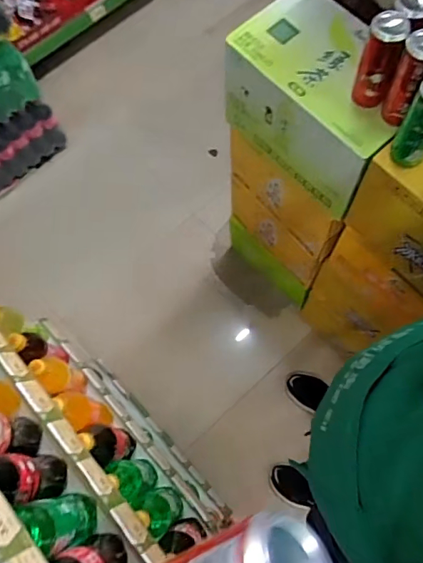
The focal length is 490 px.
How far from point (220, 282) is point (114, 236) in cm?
60.0

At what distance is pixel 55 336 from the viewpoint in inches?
42.53

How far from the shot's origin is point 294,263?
4.555 feet

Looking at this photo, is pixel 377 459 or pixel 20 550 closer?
pixel 20 550

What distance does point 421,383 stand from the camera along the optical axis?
0.406 meters

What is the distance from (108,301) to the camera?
1.933 m

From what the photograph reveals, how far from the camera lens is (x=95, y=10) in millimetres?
2151

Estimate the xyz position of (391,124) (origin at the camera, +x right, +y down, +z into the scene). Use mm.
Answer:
(307, -268, 830)

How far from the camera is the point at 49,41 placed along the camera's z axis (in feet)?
6.809

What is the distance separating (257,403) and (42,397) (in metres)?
0.957

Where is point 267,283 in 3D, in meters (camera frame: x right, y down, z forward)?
(0.190, 0.009, 1.651)

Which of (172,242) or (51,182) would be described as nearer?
(172,242)

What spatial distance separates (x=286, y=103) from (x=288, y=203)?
0.323m

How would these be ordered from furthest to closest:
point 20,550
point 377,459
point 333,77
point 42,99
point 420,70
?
point 42,99 > point 333,77 > point 420,70 > point 377,459 > point 20,550

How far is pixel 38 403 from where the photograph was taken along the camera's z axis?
2.362ft

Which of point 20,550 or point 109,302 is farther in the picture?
point 109,302

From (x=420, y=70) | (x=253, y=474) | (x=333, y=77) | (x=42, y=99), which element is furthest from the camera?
(x=42, y=99)

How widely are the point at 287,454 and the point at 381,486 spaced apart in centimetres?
115.9

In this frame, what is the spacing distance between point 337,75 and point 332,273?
1.680 ft

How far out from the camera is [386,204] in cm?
83.6

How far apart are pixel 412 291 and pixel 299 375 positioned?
0.657 m

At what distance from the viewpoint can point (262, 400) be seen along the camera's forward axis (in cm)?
157.4

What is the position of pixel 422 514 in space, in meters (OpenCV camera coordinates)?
(0.147, 0.163, 0.327)
